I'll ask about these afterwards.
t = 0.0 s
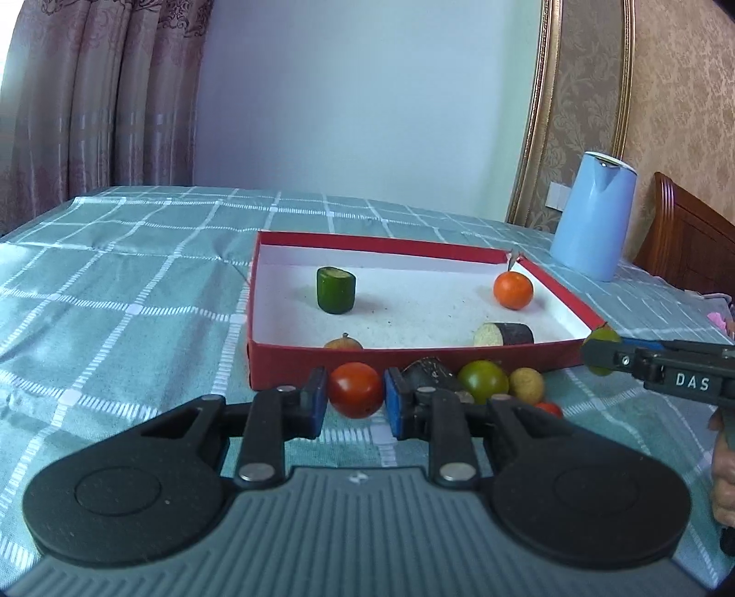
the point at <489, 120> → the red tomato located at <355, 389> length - 1197 millimetres
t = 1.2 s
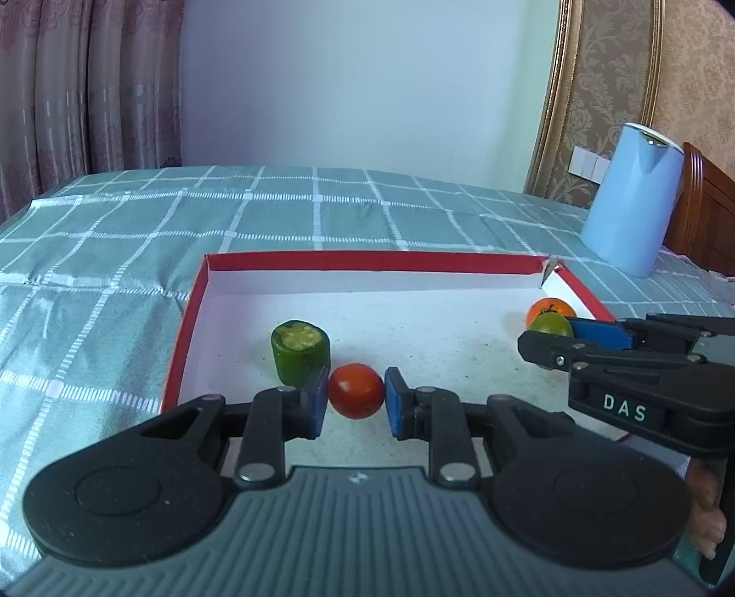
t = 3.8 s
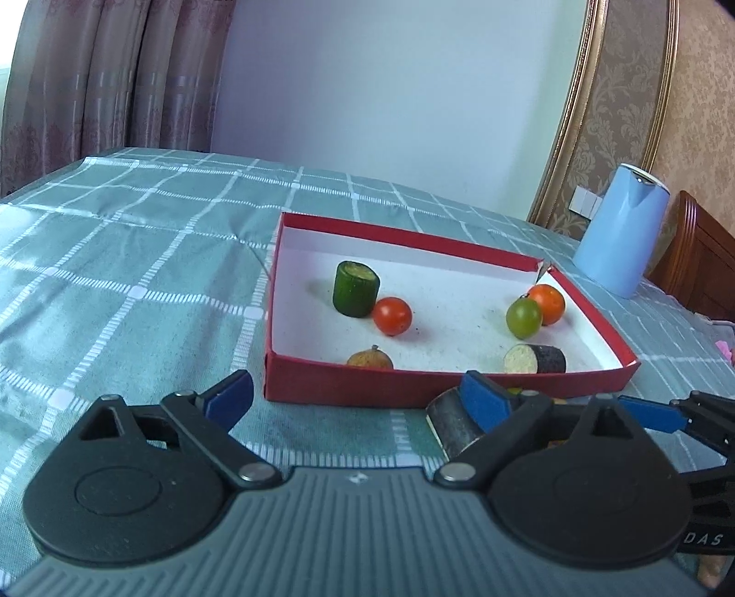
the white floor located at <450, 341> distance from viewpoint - 250 millimetres
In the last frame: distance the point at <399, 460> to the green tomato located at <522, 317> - 176 millimetres
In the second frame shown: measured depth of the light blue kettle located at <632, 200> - 388 millimetres
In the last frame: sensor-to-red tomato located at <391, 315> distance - 229 millimetres
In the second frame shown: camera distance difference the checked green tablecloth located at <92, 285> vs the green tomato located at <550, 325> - 39 millimetres
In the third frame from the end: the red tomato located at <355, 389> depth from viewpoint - 131 millimetres
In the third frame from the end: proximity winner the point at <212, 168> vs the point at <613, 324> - the point at <613, 324>
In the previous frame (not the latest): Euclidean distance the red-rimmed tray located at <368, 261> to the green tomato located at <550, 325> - 142 millimetres
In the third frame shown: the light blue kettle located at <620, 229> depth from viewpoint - 472 millimetres
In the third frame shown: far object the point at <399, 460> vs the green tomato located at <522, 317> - the green tomato located at <522, 317>
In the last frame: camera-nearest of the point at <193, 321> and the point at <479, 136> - the point at <193, 321>
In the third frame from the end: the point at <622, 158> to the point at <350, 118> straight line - 1024 millimetres
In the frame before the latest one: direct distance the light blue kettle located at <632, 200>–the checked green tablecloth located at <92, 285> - 683 millimetres
